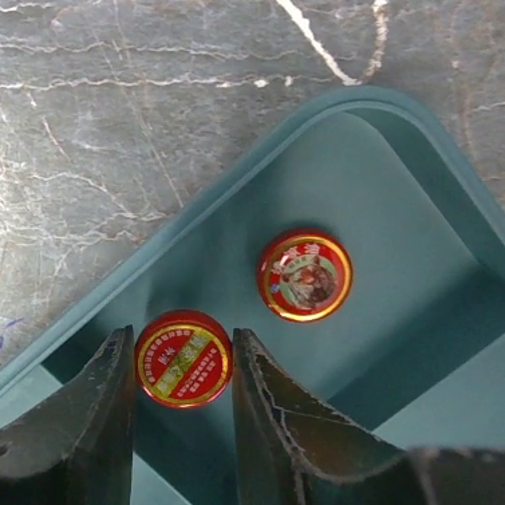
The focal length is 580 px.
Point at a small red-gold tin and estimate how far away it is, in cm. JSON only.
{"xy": [184, 356], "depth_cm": 15.0}
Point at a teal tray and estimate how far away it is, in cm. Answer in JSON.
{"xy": [456, 359], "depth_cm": 15.2}
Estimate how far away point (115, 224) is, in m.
0.160
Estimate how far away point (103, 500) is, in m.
0.092
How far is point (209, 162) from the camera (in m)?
0.155
